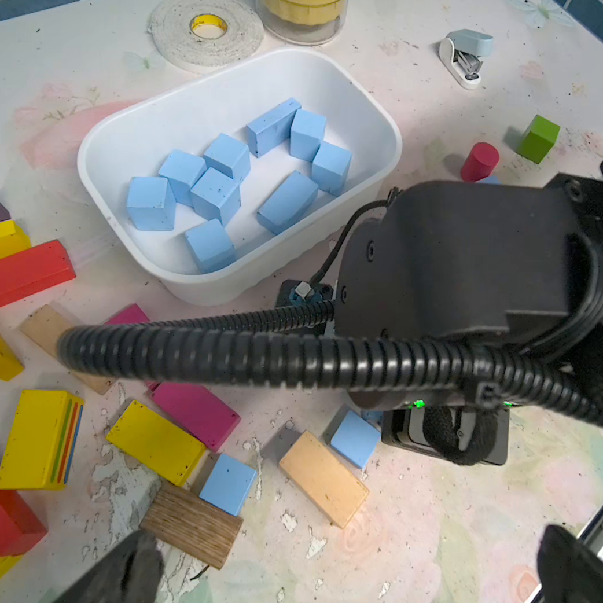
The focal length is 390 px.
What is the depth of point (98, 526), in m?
0.256
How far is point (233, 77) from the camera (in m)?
0.338
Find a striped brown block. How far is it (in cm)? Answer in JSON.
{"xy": [190, 525], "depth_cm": 25.2}
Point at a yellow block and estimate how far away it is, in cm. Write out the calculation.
Location: (155, 441)
Endpoints: (119, 418), (195, 468)
Apparent span = √((195 - 119)² + (468 - 418)²) = 91 px
Real span ≈ 6.3 cm
Distance = focal length × real span / apparent span = 390 × 6.3 / 91 = 27.0 cm
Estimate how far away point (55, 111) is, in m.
0.378
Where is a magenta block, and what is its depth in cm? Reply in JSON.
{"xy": [195, 415], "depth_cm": 27.9}
